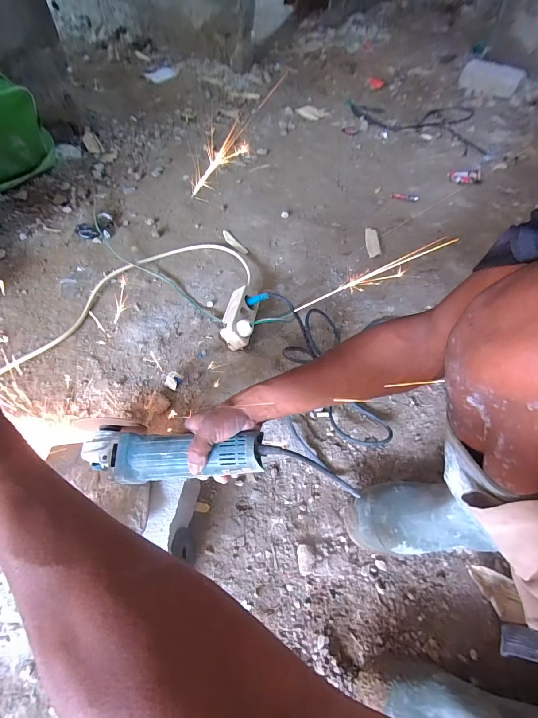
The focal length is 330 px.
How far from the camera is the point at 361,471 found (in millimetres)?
560

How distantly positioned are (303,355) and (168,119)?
4.078ft

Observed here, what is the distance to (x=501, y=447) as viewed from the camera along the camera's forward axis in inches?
9.30

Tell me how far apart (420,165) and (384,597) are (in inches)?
51.59

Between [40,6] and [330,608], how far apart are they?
159.8 cm

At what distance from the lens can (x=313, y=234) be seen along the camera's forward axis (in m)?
0.96

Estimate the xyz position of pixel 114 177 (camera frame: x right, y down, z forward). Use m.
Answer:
(-0.501, -0.580, 1.077)

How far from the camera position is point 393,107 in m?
1.43

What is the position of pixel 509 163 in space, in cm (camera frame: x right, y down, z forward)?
(84.4, -67.9, 118.3)

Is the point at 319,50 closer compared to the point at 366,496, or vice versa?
the point at 366,496

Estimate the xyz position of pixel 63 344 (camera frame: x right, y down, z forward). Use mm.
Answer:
(-438, -29, 690)

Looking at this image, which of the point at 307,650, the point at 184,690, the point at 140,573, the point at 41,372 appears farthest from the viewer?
the point at 41,372

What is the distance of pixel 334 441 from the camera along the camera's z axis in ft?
1.95

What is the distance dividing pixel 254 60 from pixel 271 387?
195.9 cm

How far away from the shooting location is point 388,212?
1.04 m

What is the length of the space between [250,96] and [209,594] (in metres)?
1.87

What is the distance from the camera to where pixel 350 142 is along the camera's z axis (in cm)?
131.7

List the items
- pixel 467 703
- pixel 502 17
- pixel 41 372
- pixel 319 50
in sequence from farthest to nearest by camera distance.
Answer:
pixel 319 50
pixel 502 17
pixel 41 372
pixel 467 703

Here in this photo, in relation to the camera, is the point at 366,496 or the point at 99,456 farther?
the point at 366,496

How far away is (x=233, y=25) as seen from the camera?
146.2cm

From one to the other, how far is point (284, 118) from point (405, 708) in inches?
69.13

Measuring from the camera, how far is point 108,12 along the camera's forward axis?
1.75m

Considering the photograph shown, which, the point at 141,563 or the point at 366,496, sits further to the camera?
the point at 366,496
